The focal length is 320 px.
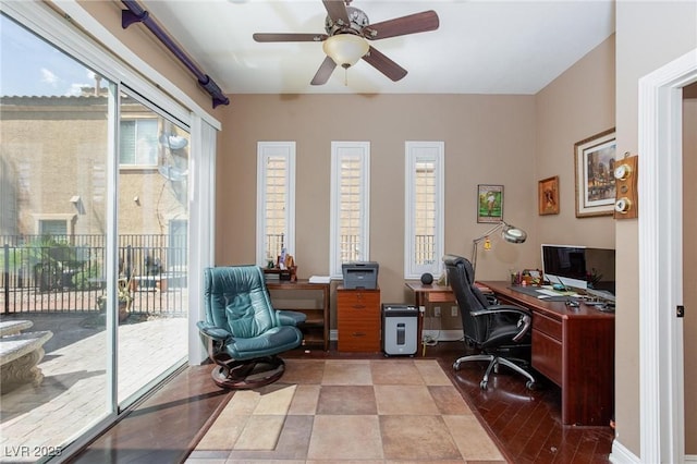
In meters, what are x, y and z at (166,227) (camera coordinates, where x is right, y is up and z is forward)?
(-1.69, 0.05, 3.01)

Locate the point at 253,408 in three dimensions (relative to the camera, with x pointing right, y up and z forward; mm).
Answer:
(-723, -1343, 2455)

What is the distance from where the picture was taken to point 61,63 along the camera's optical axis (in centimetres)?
186

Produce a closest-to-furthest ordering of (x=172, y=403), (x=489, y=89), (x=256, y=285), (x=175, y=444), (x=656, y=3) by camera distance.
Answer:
(x=656, y=3)
(x=175, y=444)
(x=172, y=403)
(x=256, y=285)
(x=489, y=89)

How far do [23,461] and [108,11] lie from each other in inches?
101

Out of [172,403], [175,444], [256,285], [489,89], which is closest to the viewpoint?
[175,444]

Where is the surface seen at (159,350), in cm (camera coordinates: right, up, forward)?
(-170, -106, 291)

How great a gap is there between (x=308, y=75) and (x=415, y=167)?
1.63m

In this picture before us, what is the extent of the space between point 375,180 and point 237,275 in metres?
1.96

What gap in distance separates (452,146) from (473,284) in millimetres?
1917

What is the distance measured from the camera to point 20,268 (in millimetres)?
1687

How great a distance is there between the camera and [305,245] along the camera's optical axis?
158 inches

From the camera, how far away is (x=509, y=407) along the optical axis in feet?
8.23

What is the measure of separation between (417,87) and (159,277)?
3.41m

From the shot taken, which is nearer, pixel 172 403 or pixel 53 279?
pixel 53 279

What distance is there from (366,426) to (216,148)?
324 centimetres

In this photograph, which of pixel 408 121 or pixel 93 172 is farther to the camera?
pixel 408 121

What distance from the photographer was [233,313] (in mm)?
3117

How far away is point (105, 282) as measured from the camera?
2.21 m

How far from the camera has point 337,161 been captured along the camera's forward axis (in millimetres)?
4012

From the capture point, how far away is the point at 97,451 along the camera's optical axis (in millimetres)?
1963

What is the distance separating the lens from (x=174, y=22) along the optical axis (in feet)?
8.54
